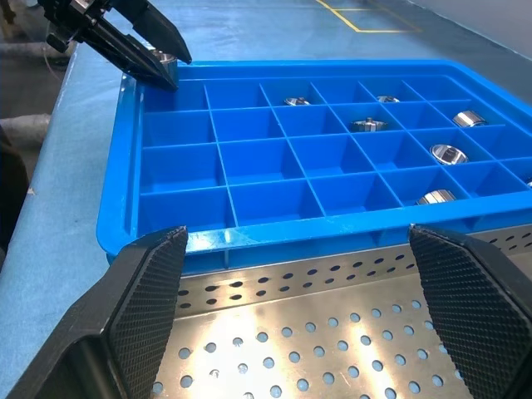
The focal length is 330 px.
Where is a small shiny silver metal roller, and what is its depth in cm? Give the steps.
Position in the image: (440, 194)
Edges: (420, 198), (453, 194)
Apparent size = √((453 − 420)² + (198 − 194)²) = 33 px
Actual size ≈ 2.5 cm
Distance from the camera = focal length × actual size / apparent size = 330 × 2.5 / 33 = 25.0 cm
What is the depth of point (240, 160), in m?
0.273
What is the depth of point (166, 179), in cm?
26.8
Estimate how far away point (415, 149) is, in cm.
29.5
